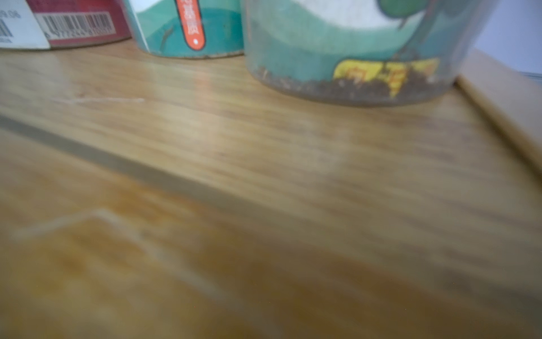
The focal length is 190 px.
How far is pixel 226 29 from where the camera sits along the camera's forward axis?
0.291 feet

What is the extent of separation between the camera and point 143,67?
8.1 centimetres

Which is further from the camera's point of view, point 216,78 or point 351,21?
point 216,78

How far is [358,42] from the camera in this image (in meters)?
0.046

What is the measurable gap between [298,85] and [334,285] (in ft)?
0.168

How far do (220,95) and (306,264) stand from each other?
0.179 ft

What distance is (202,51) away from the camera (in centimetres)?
9.0

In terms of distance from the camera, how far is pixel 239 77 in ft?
0.240

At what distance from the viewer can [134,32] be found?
3.69 inches

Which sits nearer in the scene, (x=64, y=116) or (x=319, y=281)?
(x=319, y=281)

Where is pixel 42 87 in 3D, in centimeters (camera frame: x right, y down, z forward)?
(-7.9, -2.6, 6.3)

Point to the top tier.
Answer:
(264,147)

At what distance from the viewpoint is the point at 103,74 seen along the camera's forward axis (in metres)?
0.073

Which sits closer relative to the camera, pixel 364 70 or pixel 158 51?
pixel 364 70

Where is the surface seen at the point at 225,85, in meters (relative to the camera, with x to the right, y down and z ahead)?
(-0.016, -0.028, 0.068)

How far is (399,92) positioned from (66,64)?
0.437 feet

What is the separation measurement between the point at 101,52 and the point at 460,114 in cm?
15.8

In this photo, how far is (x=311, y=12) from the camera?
0.153ft
